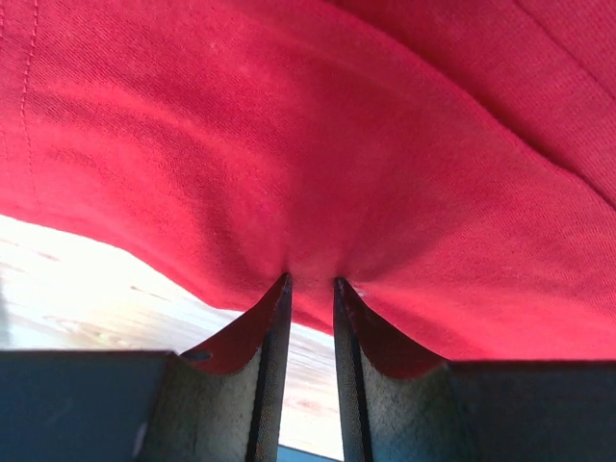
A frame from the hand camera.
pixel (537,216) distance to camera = 0.103m
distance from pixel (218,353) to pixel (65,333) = 0.222m
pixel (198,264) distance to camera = 0.140m
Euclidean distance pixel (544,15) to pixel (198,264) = 0.123m
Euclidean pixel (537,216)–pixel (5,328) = 0.315m
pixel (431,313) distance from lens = 0.154m
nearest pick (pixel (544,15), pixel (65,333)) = Pixel (544,15)
